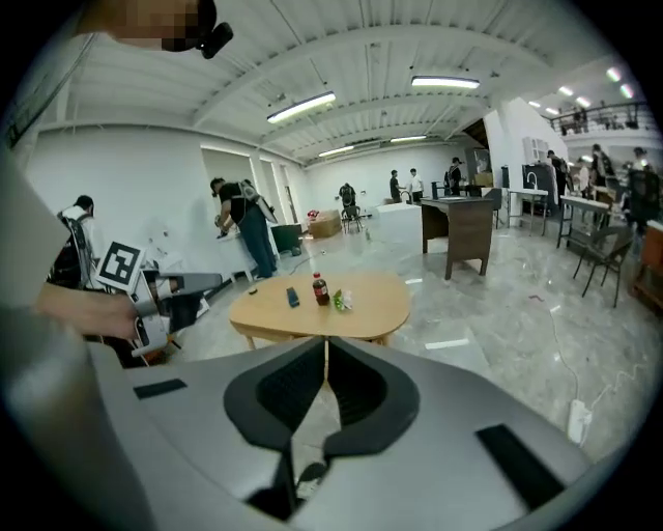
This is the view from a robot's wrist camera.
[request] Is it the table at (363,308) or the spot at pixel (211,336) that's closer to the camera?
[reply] The table at (363,308) is closer to the camera.
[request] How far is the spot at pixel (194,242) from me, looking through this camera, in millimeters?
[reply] About 1905 millimeters from the camera.
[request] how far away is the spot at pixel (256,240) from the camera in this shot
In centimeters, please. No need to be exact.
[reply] 211 centimeters, roughly.
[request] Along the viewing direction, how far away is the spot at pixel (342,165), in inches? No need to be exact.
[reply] It's about 209 inches away.
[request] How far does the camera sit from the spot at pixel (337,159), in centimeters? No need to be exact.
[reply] The depth is 521 centimeters.
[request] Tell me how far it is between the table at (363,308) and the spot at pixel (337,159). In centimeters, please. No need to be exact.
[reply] Roughly 610 centimeters in a straight line.
